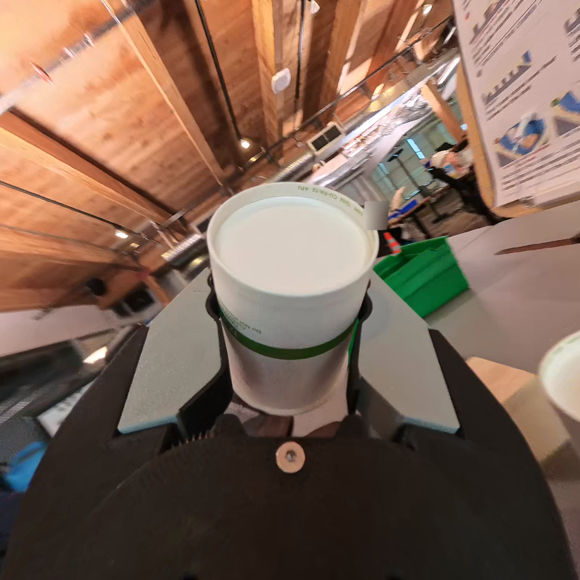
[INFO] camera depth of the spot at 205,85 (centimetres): 290
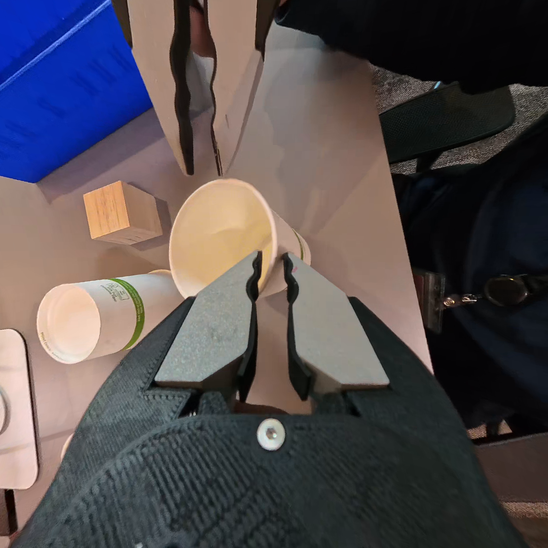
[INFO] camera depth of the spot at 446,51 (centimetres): 21
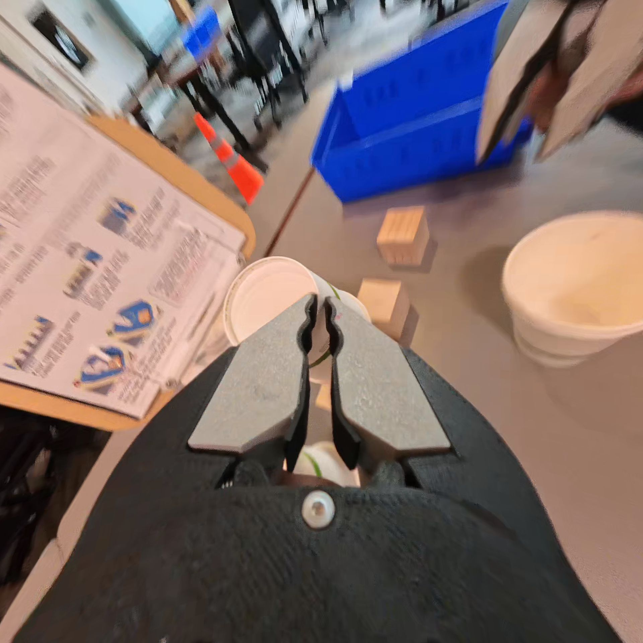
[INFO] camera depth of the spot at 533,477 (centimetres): 23
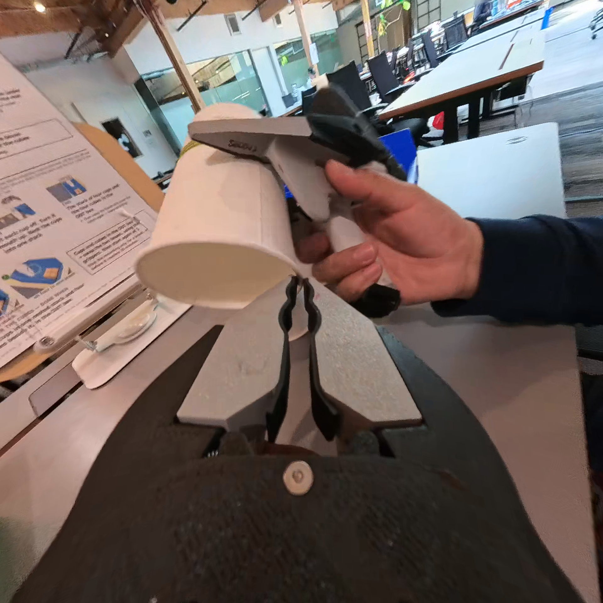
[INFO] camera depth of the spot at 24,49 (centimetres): 436
